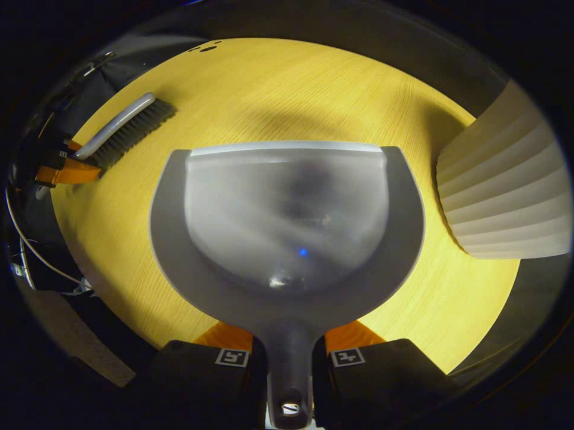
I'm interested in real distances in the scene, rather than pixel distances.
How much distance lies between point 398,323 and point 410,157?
231 millimetres

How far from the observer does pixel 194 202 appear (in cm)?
14.8

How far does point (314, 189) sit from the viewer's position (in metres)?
0.154

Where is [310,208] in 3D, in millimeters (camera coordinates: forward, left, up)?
(154, -19, 6)

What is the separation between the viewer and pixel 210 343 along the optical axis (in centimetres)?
7.2

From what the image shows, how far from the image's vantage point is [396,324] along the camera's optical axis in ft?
0.511

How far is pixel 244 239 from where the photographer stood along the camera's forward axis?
0.149 metres

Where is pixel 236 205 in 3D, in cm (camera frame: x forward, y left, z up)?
(15.2, 4.1, 0.9)

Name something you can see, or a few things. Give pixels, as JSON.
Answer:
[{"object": "grey-brown floor", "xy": [75, 343]}]

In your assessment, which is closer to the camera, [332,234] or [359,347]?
[359,347]

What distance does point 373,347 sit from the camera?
0.202 feet

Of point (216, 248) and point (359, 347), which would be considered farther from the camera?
point (216, 248)

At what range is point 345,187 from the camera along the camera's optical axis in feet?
0.505

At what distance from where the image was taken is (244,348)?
0.071 meters

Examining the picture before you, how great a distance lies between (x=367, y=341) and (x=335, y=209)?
11.4 centimetres

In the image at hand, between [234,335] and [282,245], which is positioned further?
[282,245]

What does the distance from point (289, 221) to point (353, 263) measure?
0.065 meters

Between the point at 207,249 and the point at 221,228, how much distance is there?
0.077 feet
